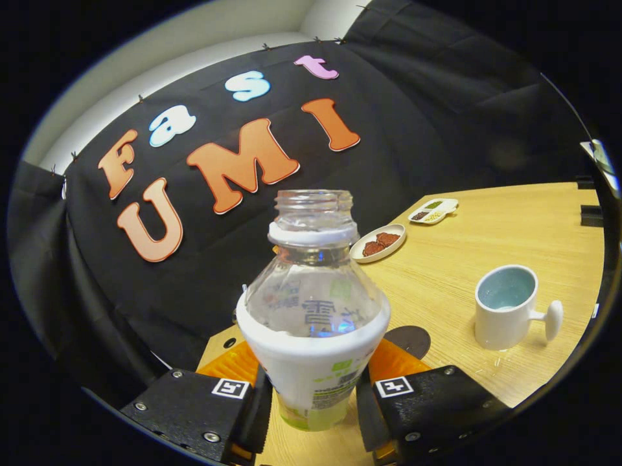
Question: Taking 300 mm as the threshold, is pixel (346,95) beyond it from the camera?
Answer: Yes.

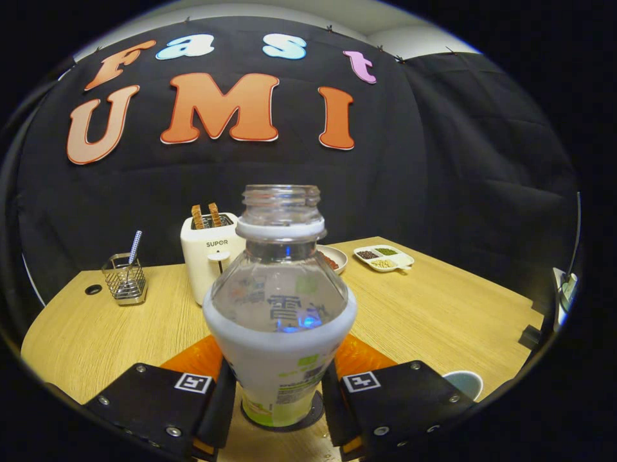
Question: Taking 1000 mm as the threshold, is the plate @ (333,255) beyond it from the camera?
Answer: No.

